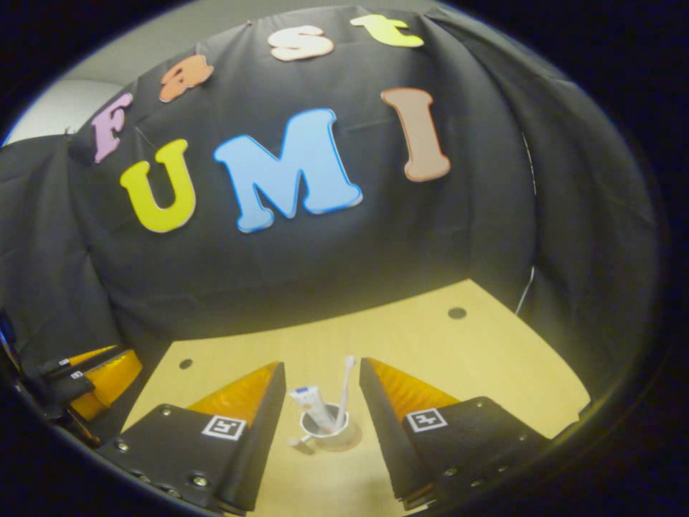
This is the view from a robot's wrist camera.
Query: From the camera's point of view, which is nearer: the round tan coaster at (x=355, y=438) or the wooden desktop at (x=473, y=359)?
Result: round tan coaster
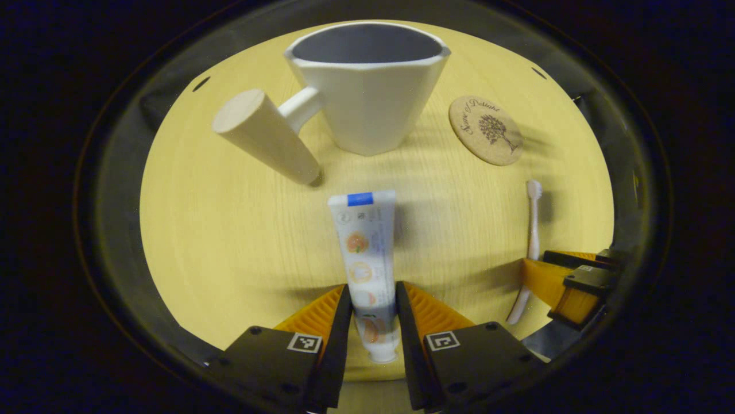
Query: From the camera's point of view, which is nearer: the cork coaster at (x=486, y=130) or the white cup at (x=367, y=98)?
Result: white cup
